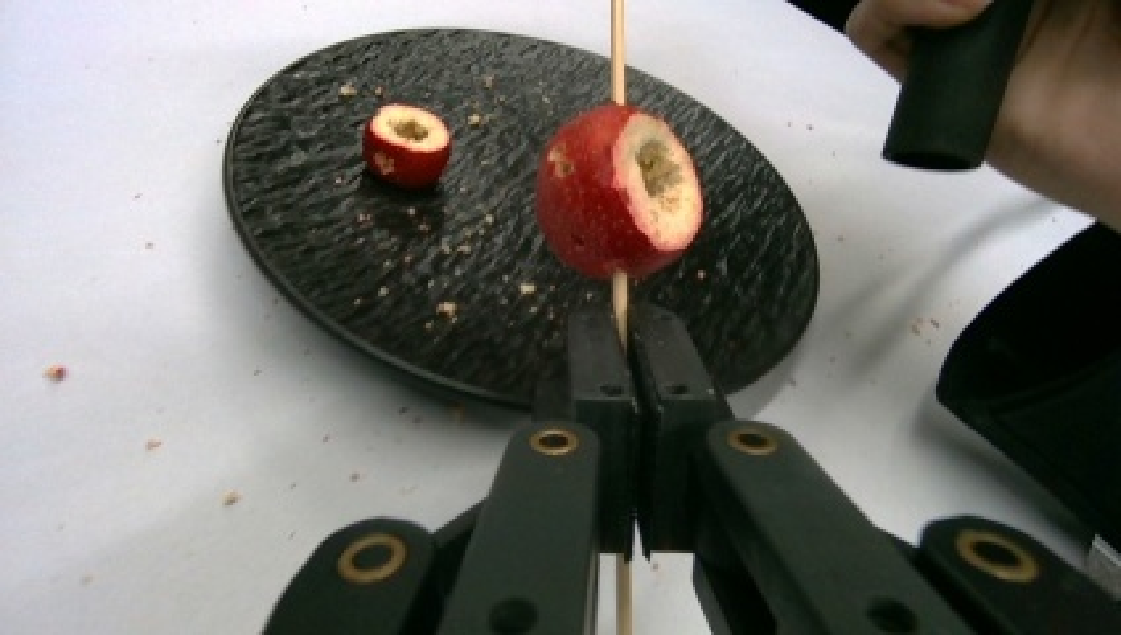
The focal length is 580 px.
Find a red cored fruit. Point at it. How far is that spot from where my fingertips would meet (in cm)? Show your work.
Where the fingertips would meet: at (610, 356), depth ≈ 11.4 cm
Red cored fruit: at (405, 138), depth ≈ 19.0 cm
Ahead = object depth − fingertip depth = 19.0 − 11.4 = 7.6 cm
Right of the fingertips ≈ -6.1 cm
Down from the fingertips ≈ -6.7 cm
Distance = √(ahead² + right² + down²) = √(7.6² + (-6.1)² + (-6.7)²) = 11.8 cm
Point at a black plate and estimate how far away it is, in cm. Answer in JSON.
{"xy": [421, 271], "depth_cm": 17.5}
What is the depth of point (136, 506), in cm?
12.6
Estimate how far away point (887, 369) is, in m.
0.215
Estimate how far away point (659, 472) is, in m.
0.077
